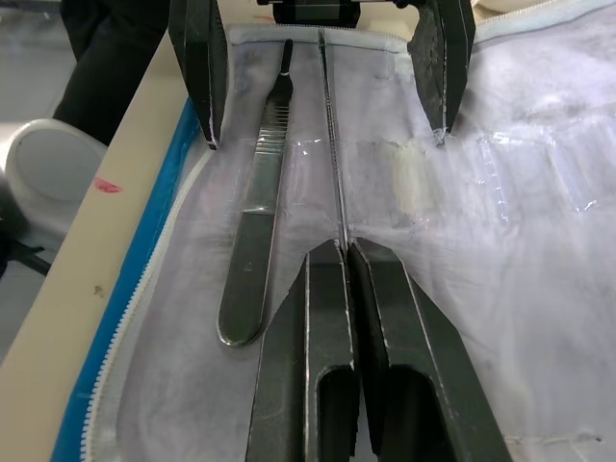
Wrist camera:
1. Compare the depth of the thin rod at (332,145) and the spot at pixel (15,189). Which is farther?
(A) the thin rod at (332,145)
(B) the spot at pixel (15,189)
B
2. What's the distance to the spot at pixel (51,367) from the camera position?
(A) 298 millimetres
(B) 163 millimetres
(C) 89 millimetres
C
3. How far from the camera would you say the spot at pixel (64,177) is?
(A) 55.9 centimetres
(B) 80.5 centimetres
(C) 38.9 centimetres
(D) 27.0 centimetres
D
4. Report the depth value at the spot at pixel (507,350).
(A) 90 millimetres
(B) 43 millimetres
A
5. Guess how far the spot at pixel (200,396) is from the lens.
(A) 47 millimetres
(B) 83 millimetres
B
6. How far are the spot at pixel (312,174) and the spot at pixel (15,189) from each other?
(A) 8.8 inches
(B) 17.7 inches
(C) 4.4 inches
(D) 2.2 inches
A
